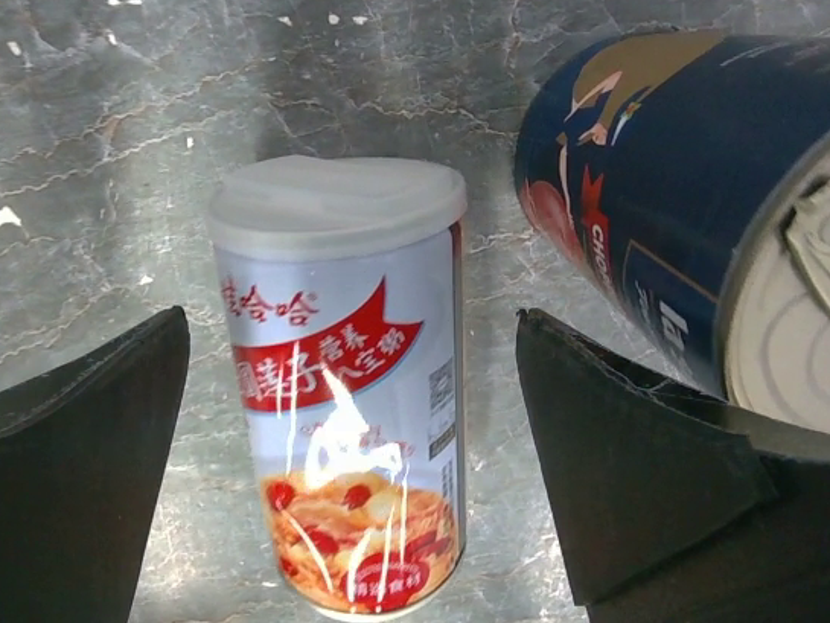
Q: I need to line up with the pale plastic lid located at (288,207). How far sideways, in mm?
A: 14 mm left
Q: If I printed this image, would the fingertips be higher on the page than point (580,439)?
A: yes
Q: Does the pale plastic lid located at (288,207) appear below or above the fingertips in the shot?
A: above
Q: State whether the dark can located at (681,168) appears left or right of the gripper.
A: right
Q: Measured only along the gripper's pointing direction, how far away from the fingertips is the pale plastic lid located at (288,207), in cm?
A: 1.3 cm
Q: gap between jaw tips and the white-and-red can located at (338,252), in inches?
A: 1.1 in
